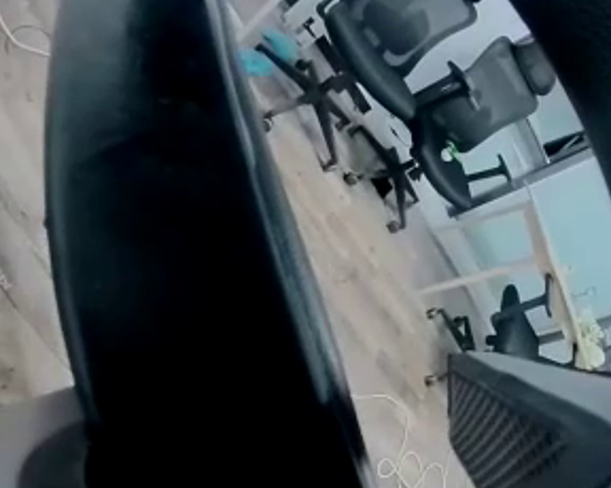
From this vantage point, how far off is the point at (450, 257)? 7.5 ft
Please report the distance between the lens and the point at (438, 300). 6.3 ft
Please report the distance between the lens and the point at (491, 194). 6.9 ft
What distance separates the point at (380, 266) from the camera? 5.1 ft
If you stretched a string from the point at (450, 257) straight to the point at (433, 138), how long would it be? 3.9 ft
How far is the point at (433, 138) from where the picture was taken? 4.6 ft
